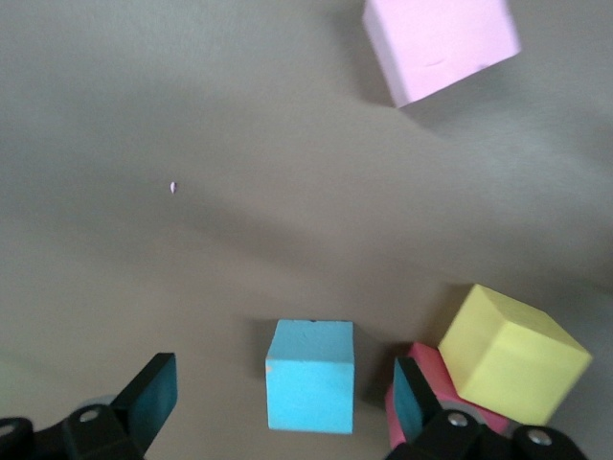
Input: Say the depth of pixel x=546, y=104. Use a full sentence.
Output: Relative to the camera, pixel x=546, y=104 sits at a depth of 248 millimetres.
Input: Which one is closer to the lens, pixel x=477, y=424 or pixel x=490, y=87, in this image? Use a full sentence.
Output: Comparing pixel x=477, y=424 and pixel x=490, y=87, the smaller distance from the camera belongs to pixel x=477, y=424.
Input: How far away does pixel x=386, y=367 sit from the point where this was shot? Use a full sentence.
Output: From where the picture was taken, pixel x=386, y=367 is about 312 millimetres away.
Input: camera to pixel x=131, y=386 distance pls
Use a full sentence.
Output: The distance from the camera to pixel x=131, y=386 is 121 millimetres.
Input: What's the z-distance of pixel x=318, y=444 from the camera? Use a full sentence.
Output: From the viewpoint of this photo, pixel x=318, y=444 is 339 millimetres away.
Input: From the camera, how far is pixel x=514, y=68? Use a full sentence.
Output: The distance from the camera to pixel x=514, y=68 is 244 millimetres.
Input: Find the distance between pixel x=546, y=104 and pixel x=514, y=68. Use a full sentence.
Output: As the crow flies, pixel x=546, y=104 to pixel x=514, y=68 is 33 millimetres.
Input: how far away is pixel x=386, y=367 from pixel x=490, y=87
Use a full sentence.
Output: The 3D distance between pixel x=490, y=87 and pixel x=386, y=367 comes to 228 millimetres.
